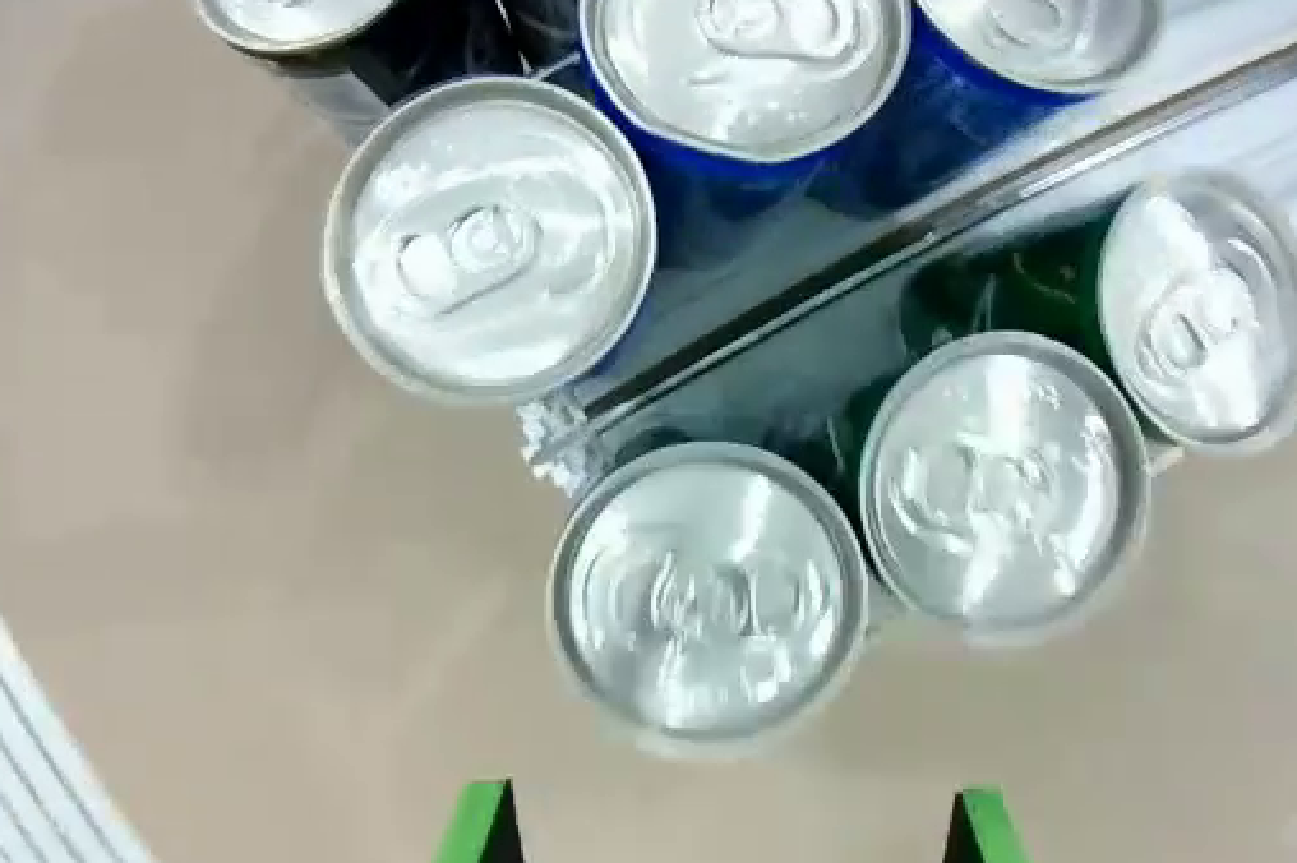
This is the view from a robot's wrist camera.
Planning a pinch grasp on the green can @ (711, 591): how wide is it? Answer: Around 5.0 centimeters, I'd say.
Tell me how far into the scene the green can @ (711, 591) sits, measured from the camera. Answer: 14.8 centimeters, roughly.
